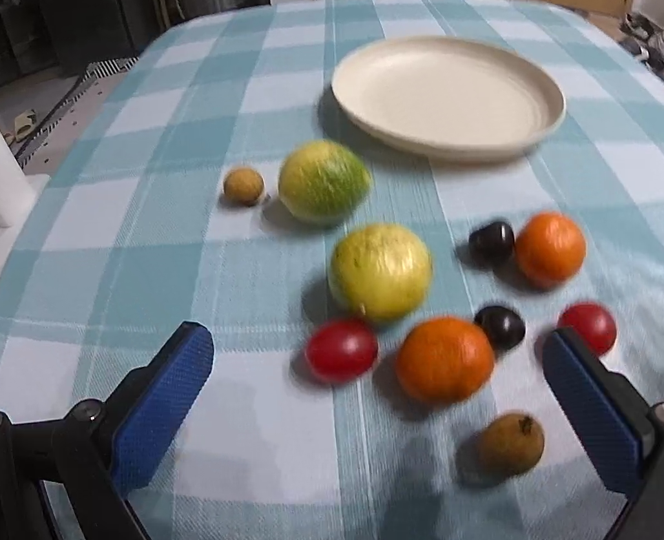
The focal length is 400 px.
Camera-to-yellow fruit seen at (379, 272) range (m)? Just the number.
Answer: 0.194
Locate a cream plate and estimate the distance from the camera (m).
Answer: (449, 104), 0.361 metres
How far do you reckon the point at (661, 287) is from the point at (484, 216) (m)? Just the number.
Answer: 0.152
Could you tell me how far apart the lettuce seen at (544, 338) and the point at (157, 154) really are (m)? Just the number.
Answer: no lettuce visible
Does this frame include the green-yellow citrus? True or false?
Answer: true
